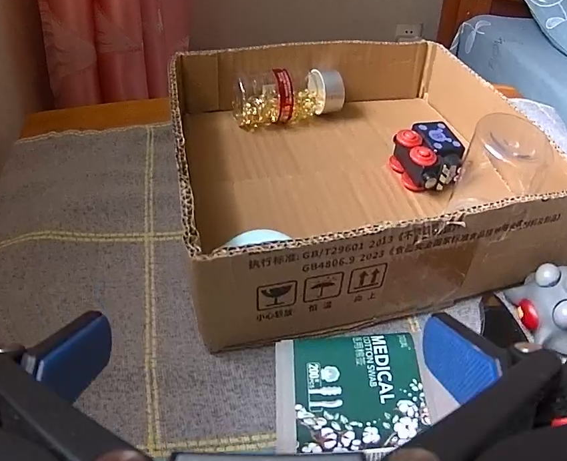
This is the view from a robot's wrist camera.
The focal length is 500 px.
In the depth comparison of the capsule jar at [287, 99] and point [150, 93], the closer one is the capsule jar at [287, 99].
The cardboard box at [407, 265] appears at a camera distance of 10.0 inches.
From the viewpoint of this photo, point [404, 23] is 51.4 inches away.
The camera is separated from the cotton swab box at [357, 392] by 7.8 inches.
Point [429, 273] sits 10.4 inches from the camera.
